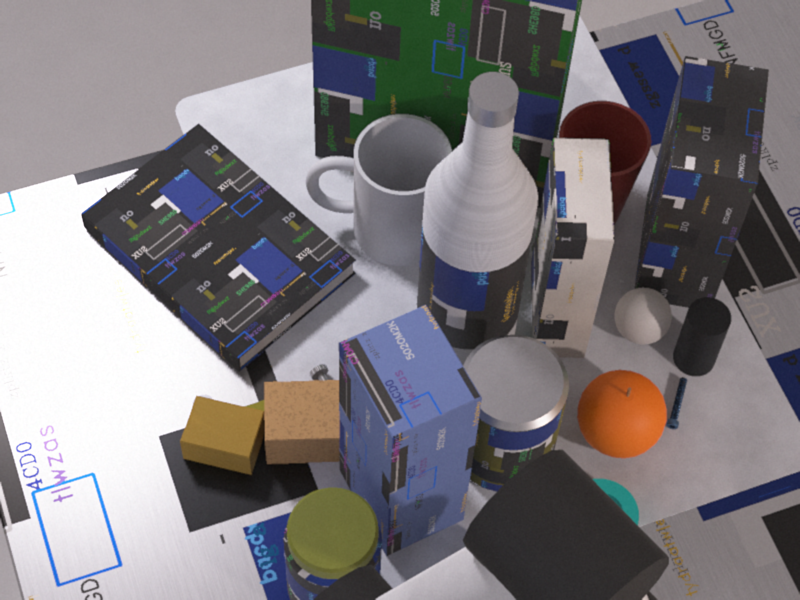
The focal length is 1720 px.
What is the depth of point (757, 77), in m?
1.21
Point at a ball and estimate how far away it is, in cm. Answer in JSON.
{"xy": [643, 316], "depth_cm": 127.5}
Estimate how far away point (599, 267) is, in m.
1.19
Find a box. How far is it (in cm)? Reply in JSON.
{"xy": [302, 421], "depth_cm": 122.4}
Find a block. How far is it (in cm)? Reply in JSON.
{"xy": [223, 434], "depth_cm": 123.0}
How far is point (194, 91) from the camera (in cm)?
221.3
